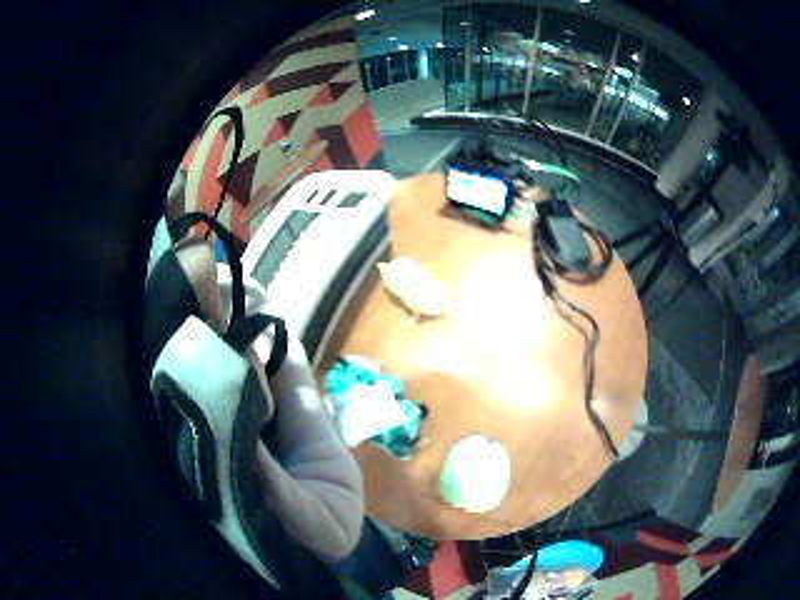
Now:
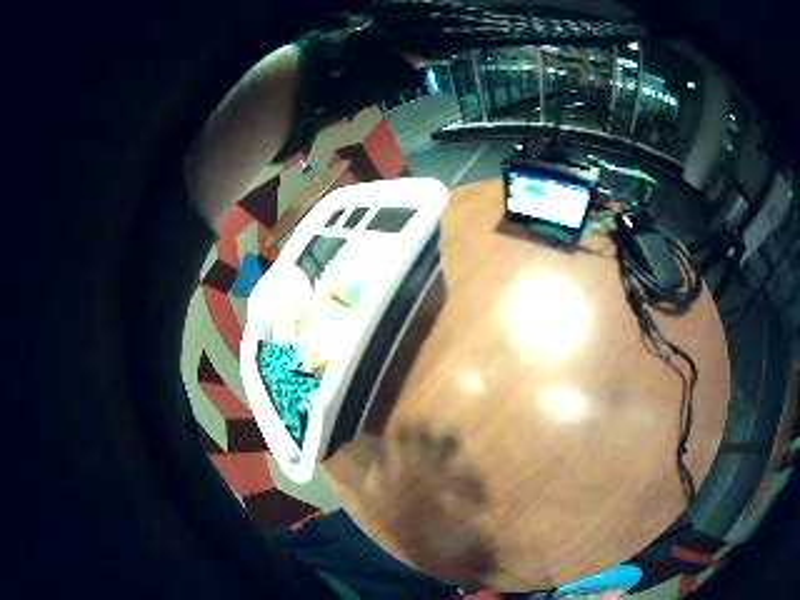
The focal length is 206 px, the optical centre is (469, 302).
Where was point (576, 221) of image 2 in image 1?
[498, 207]
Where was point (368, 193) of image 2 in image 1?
[334, 180]
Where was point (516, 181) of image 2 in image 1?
[452, 174]
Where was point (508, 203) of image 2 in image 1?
[447, 191]
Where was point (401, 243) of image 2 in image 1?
[357, 222]
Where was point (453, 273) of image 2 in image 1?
[399, 245]
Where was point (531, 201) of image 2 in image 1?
[464, 190]
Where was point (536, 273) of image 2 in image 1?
[462, 246]
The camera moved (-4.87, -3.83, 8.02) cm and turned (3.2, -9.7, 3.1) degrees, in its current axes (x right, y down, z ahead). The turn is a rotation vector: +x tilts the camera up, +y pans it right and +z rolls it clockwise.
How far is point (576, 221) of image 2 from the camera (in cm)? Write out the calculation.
Same point in image 1: (498, 207)
Lens distortion: too large to triangulate
Estimated depth ≈ 24.2 cm
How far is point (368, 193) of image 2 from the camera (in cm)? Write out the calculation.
Same point in image 1: (334, 180)
Lens distortion: too large to triangulate
Estimated depth ≈ 22.9 cm
